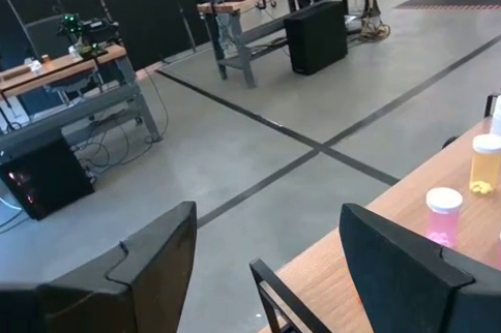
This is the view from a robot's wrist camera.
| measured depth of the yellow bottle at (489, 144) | 32.8 centimetres |
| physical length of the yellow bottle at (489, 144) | 6.4 centimetres |
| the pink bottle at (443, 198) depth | 28.2 centimetres |
